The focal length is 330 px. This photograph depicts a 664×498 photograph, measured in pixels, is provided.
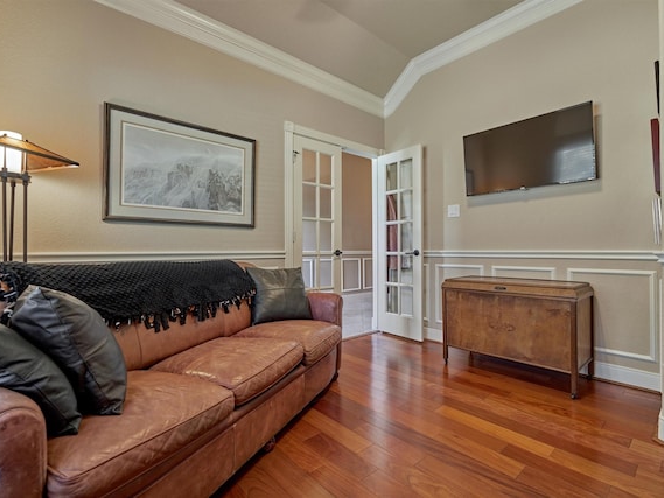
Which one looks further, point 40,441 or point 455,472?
point 455,472

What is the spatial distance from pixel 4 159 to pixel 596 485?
3.06 metres

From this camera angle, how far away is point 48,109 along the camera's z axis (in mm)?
1984

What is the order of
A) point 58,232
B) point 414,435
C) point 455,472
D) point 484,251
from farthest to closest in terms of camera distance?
1. point 484,251
2. point 58,232
3. point 414,435
4. point 455,472

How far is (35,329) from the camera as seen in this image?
1.03m

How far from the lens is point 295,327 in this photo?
2.12 metres

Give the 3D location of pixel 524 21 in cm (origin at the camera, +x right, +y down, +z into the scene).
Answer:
(161, -190, 269)

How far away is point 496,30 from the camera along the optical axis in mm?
2857

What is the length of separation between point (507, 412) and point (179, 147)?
283cm

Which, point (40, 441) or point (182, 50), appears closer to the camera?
point (40, 441)

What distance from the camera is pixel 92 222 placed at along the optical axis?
2.14 m

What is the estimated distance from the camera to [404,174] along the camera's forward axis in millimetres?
3609

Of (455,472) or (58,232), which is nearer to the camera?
(455,472)

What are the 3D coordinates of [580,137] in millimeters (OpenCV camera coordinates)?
(1828, -823, 2355)

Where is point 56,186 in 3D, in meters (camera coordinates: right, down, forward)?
(-1.66, -0.38, 2.02)

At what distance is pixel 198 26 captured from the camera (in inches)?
101

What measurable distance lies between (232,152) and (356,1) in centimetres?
164

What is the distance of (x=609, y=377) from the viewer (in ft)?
7.53

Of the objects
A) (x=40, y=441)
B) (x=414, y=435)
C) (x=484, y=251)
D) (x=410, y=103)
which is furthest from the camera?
(x=410, y=103)

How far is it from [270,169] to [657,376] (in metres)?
3.27

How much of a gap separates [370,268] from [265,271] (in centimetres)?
461

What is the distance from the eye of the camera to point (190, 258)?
8.39ft

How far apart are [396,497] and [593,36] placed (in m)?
3.22
